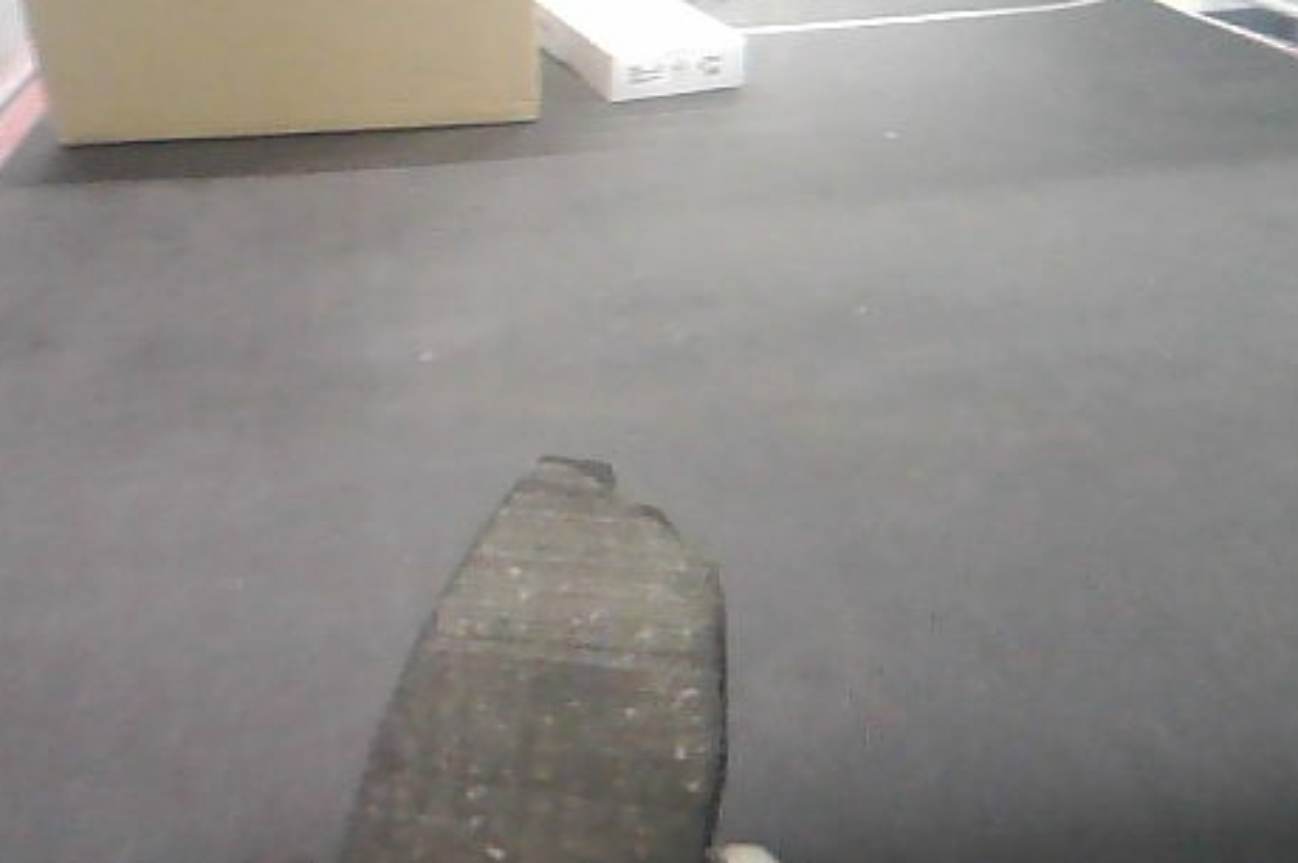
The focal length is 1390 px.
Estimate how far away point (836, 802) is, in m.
0.492
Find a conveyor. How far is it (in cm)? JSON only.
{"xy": [997, 407], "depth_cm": 73.9}
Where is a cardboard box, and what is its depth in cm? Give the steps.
Pixel: (277, 54)
Edge pixels: (40, 63), (537, 63)
Size in pixels = 537 - 40 = 497 px
Actual size ≈ 43.6 cm
Depth = focal length * actual size / size in pixels = 1390 * 43.6 / 497 = 121.9 cm
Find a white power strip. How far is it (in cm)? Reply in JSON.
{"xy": [636, 38], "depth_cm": 136.1}
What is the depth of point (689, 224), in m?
1.019
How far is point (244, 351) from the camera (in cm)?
85.4
